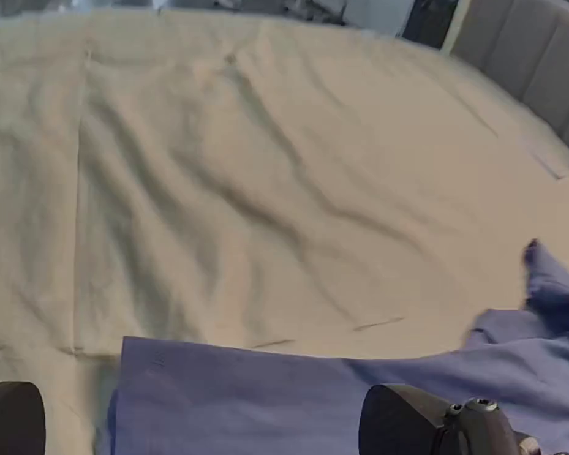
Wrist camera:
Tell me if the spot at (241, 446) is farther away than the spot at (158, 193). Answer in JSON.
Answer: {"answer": false}
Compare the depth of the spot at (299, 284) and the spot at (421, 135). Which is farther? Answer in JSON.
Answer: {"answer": "spot at (421, 135)"}
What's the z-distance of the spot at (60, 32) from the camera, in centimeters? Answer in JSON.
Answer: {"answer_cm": 43}
